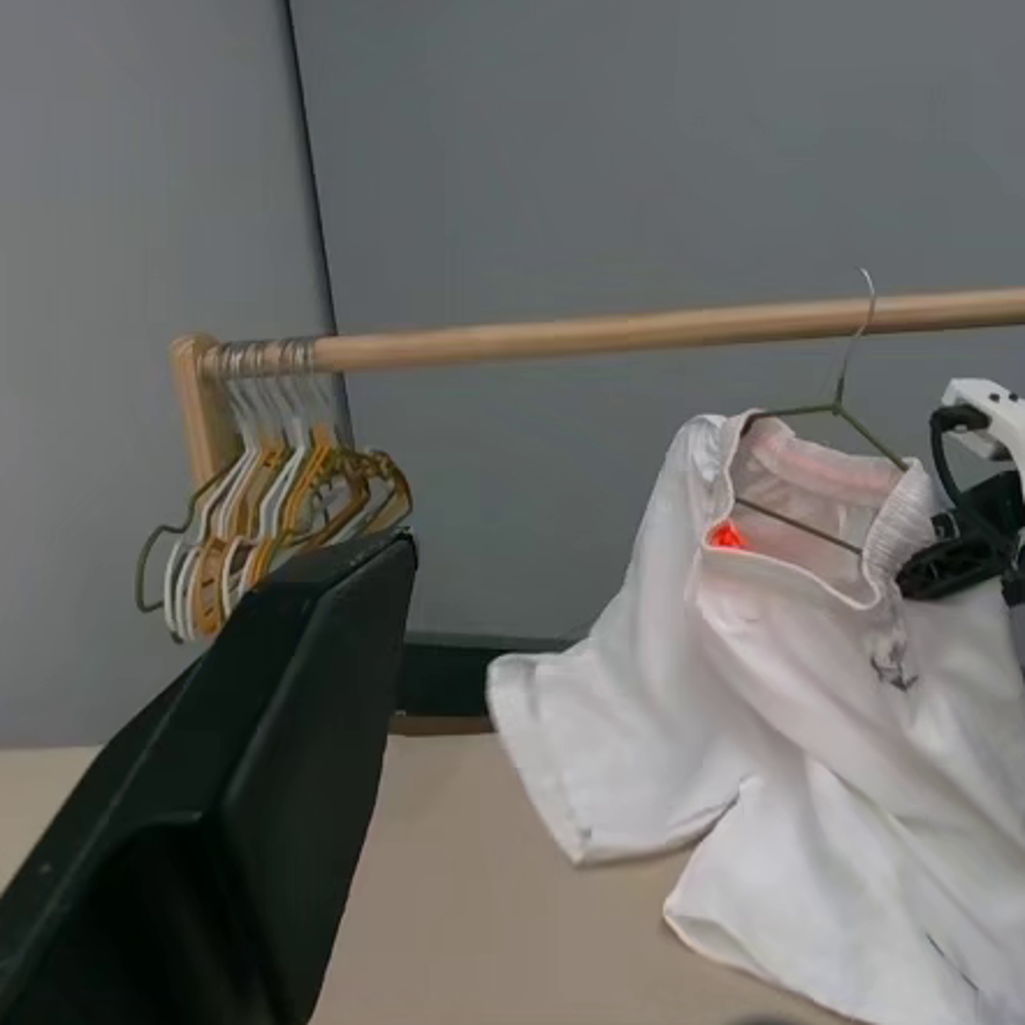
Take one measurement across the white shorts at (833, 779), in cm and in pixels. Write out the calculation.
Actual size ≈ 24.8 cm
Opposite edges: (696, 950), (996, 578)
Size in the image = √((996 − 696)² + (950 − 578)²) = 478 px
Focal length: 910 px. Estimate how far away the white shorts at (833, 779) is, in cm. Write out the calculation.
Depth = focal length × actual size / size in the image = 910 × 24.8 / 478 = 47.2 cm
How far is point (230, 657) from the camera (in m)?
0.07
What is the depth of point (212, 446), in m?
0.69
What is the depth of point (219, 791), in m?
0.06
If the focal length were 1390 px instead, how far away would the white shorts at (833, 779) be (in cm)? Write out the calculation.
Depth = focal length × actual size / size in the image = 1390 × 24.8 / 478 = 72.1 cm
